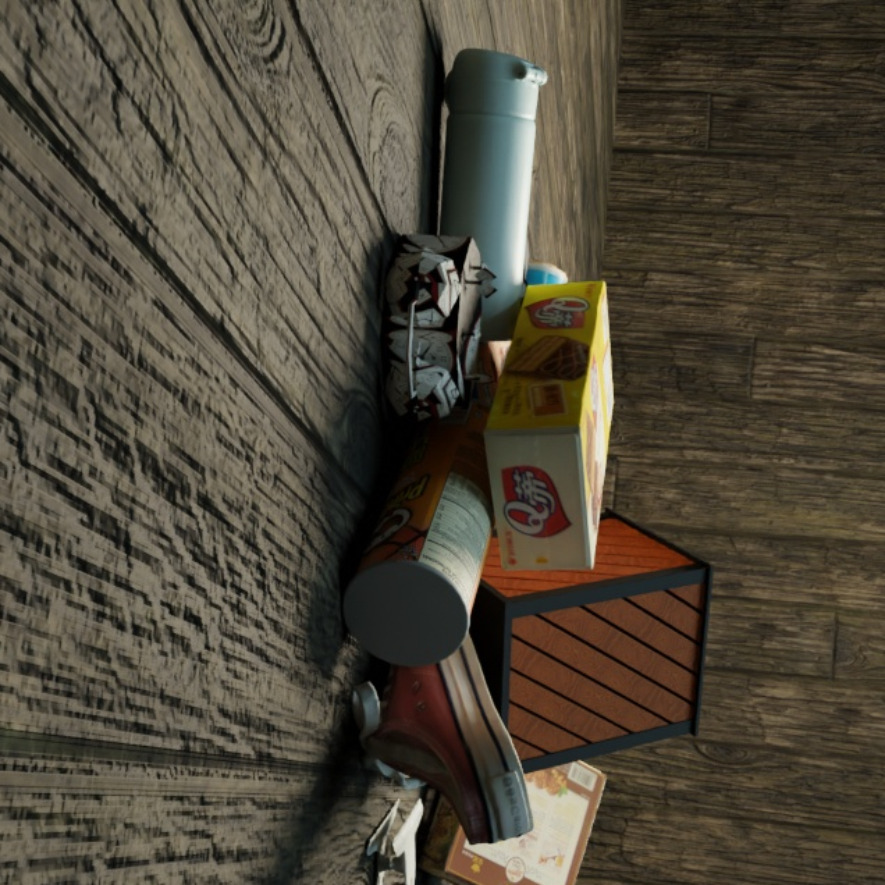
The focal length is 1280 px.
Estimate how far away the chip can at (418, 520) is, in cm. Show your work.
Opposite edges: (476, 404), (411, 667)
Physical size across the line of sight ≈ 17.6 cm
Size in pixels = sqrt((476 - 411)^2 + (667 - 404)^2) = 271 px
Depth = focal length * physical size / size in pixels = 1280 * 17.6 / 271 = 83.1 cm
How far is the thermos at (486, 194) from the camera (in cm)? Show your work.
Opposite edges: (512, 54), (482, 336)
Physical size across the line of sight ≈ 21.0 cm
Size in pixels = sqrt((512 - 482)^2 + (336 - 54)^2) = 284 px
Depth = focal length * physical size / size in pixels = 1280 * 21.0 / 284 = 94.6 cm
